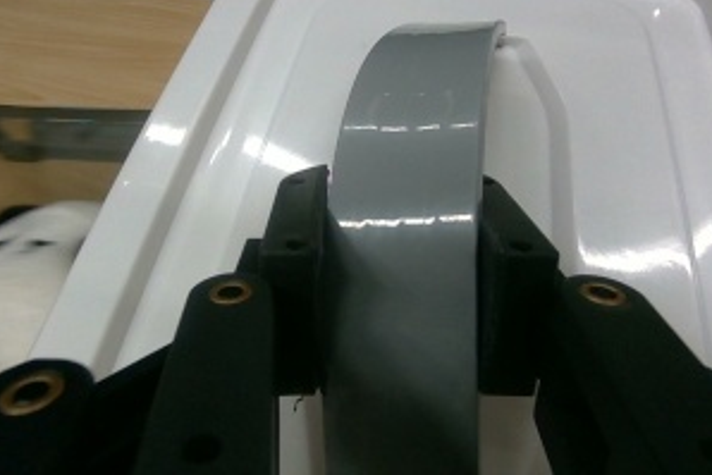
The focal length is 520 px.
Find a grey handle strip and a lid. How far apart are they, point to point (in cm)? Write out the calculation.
Grey handle strip: pixel (407, 199), depth ≈ 9.2 cm
Lid: pixel (667, 142), depth ≈ 16.1 cm
Offset in the image plane ≈ 9.3 cm
Depth offset = 16.1 - 9.2 = 6.9 cm
Total distance = sqrt(offset in the image plane^2 + depth offset^2) = sqrt(9.3^2 + 6.9^2) = 11.6 cm
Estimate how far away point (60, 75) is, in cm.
47.9
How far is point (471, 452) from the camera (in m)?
0.080
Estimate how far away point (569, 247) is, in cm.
13.2
